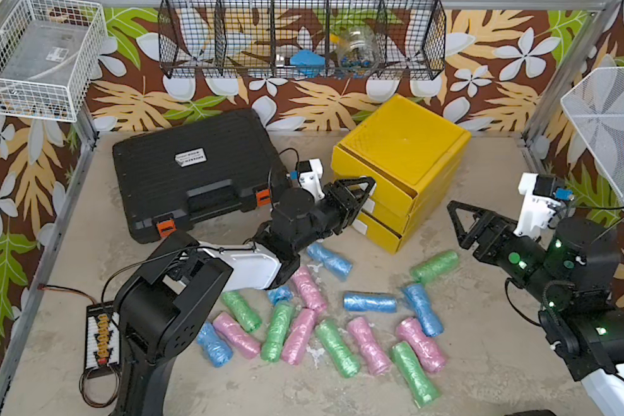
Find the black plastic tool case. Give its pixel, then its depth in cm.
(173, 179), 105.7 cm
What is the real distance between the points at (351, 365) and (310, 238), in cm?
24.6
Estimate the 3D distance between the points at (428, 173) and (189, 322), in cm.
53.3
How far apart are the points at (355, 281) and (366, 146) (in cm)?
28.7
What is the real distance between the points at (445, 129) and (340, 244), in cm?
32.9
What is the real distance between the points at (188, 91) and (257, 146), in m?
0.24
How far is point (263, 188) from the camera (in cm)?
103.5
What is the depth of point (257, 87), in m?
1.16
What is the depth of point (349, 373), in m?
0.83
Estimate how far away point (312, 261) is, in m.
0.98
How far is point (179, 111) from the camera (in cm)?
121.8
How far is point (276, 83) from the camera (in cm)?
115.2
